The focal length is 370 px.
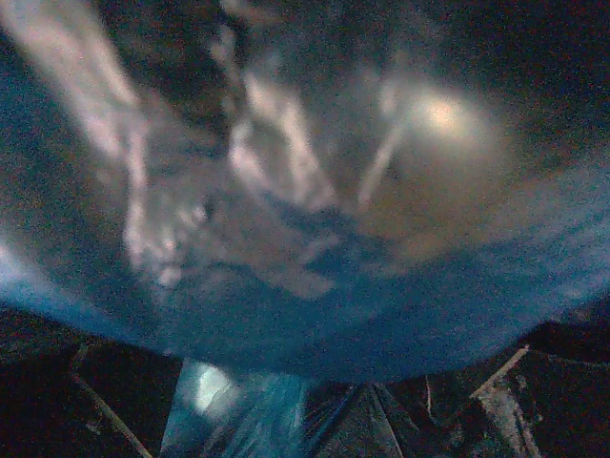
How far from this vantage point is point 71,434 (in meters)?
0.071
